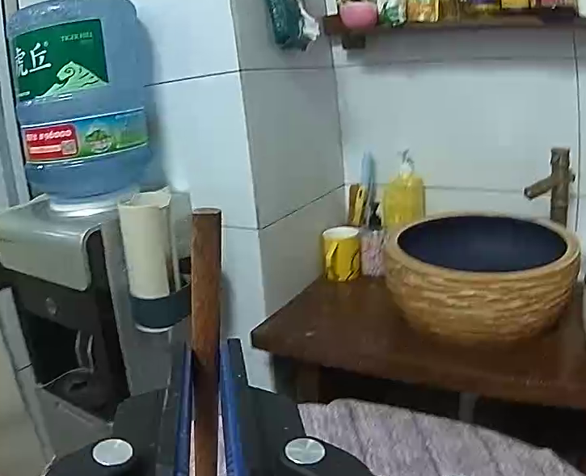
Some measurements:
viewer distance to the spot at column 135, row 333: 88 centimeters.
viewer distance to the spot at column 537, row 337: 79 centimeters.
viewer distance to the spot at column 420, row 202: 114 centimeters.
